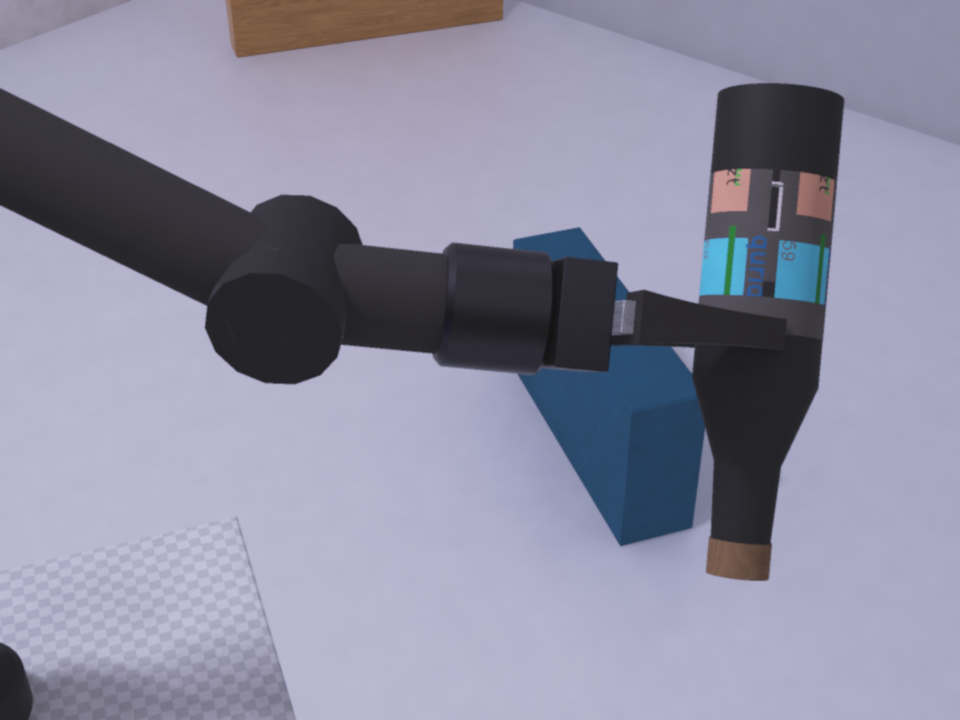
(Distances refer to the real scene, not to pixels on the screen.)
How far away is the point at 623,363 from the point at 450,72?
5.070 feet

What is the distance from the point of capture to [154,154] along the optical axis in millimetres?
2952

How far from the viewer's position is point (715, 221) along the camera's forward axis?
2.106 feet

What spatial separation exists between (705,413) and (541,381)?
5.097 ft

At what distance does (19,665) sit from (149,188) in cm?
42.8

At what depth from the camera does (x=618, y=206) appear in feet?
9.101

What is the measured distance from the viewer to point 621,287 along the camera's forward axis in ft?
6.815

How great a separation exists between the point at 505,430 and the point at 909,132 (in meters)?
1.376

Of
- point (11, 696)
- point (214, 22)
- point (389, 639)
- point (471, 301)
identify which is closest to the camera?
point (471, 301)

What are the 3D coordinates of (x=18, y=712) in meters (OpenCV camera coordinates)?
(-0.295, 0.226, 0.868)

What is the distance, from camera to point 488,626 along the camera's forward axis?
187.7 centimetres

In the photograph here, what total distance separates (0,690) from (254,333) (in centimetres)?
40.5

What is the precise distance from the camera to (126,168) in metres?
0.592

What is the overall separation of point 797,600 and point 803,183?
1389 millimetres

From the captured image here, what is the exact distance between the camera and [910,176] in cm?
287.0

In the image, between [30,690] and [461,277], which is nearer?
[461,277]

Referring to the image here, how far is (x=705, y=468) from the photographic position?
2.136 m

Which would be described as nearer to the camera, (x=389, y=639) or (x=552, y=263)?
(x=552, y=263)

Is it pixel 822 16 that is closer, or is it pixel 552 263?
pixel 552 263

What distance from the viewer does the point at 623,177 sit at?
9.411 feet

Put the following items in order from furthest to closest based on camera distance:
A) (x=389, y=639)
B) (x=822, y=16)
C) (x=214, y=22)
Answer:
(x=214, y=22) → (x=822, y=16) → (x=389, y=639)

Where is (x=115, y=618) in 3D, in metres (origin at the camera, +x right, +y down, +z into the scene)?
(-0.257, 0.182, 0.957)

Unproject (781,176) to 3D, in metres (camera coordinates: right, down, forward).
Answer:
(0.139, -0.084, 0.624)
